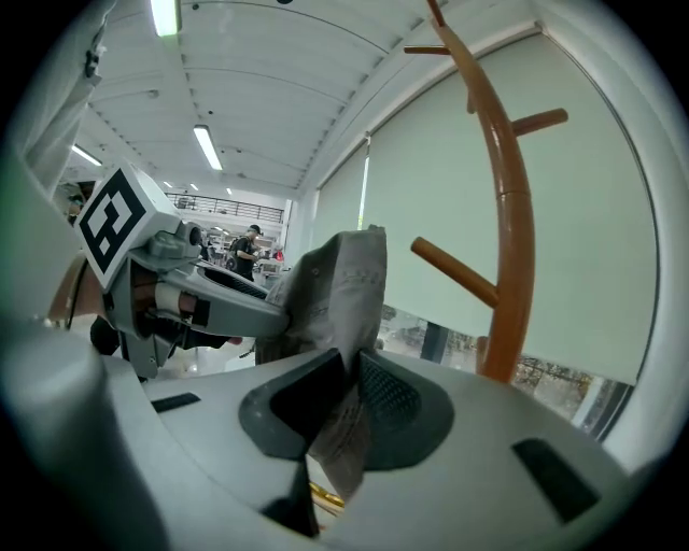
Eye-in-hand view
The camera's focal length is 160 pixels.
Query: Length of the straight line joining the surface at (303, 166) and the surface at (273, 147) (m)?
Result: Somewhere around 0.669 m.
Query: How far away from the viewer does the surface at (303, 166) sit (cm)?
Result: Maybe 269.5 cm.
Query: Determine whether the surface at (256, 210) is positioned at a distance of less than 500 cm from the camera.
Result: yes
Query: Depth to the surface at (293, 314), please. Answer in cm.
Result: The depth is 12.8 cm.
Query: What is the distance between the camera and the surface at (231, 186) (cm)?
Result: 285.4 cm.
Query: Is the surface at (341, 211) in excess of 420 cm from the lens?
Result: no
